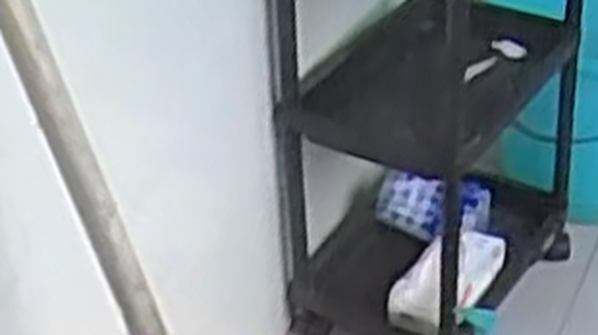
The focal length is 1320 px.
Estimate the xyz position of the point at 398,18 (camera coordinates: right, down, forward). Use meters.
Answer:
(0.114, -0.172, 1.512)

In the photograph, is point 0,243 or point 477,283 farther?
point 477,283

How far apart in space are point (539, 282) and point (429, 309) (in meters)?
0.17

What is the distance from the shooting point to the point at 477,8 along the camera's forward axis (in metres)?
1.44

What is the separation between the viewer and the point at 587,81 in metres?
1.50

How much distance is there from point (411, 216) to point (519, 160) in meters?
0.16

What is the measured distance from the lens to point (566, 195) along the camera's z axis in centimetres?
162.2

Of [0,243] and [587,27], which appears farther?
[587,27]

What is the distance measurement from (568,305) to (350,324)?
26.8 centimetres

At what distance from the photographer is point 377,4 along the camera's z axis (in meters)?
1.55

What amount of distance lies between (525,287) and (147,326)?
27.63 inches

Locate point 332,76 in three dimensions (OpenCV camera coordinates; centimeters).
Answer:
(3.6, -9.8, 141.3)

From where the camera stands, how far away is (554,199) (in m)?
1.62

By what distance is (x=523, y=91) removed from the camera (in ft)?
4.80

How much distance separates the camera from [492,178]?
62.10 inches

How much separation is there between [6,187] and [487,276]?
26.39 inches

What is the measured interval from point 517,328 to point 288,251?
0.29m

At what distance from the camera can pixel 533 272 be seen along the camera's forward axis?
157.4 centimetres

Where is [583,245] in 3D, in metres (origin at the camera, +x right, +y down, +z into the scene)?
(0.361, 0.100, 1.651)

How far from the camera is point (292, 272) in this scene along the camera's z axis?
5.185 ft
